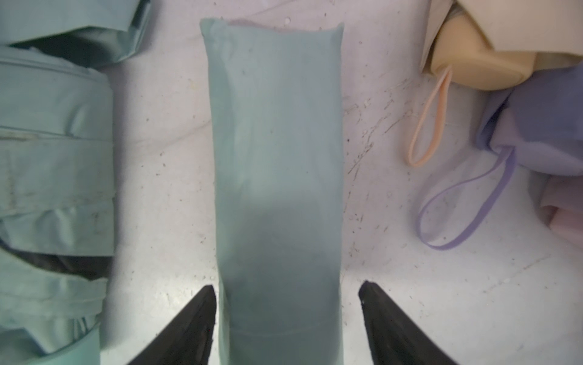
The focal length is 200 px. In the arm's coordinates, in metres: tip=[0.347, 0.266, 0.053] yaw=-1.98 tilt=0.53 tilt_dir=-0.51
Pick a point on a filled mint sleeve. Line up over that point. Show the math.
Filled mint sleeve: pixel (277, 142)
Where the gripper would land: (286, 268)
Offset right in the image ~ -0.006 m
Offset up in the image ~ 0.069 m
Image right, in the arm's axes = (cos(yaw), sin(yaw)) = (cos(-1.98), sin(-1.98)) = (-0.398, -0.917)
Image up, in the arm's axes = (-sin(yaw), cos(yaw)) = (0.917, -0.398)
Move = offset right * image right + offset up * image up = -0.006 * (-0.398, -0.917) + 0.069 * (0.917, -0.398) = (0.066, -0.022) m
Goal = tip + move = (0.347, 0.266) + (0.066, -0.022) = (0.413, 0.244) m
Length of the move = sqrt(0.066**2 + (-0.022)**2) = 0.070 m
Lined up to begin with (within 0.02 m)? 0.070 >= 0.02, so no
